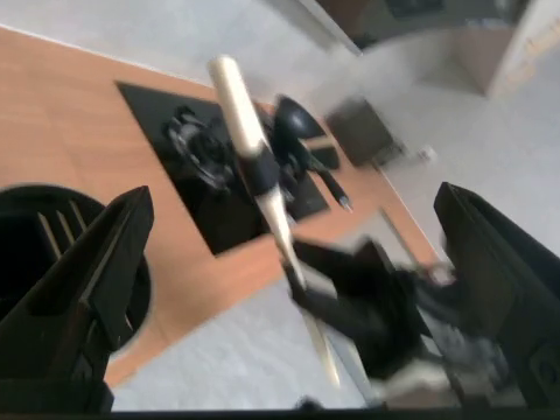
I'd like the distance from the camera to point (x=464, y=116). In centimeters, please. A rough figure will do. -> 207 centimeters
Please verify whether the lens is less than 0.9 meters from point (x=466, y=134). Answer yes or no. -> No
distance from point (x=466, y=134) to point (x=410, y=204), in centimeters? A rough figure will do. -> 48 centimeters
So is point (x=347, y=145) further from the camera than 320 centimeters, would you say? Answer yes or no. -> No
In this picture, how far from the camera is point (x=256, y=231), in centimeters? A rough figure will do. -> 91 centimeters
